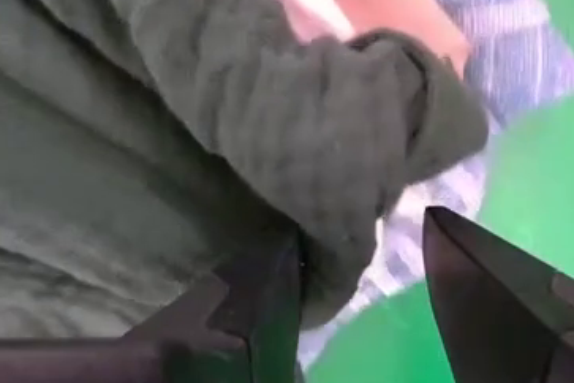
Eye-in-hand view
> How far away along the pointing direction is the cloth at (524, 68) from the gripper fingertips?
approximately 6cm
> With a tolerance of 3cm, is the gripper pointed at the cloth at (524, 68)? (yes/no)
no
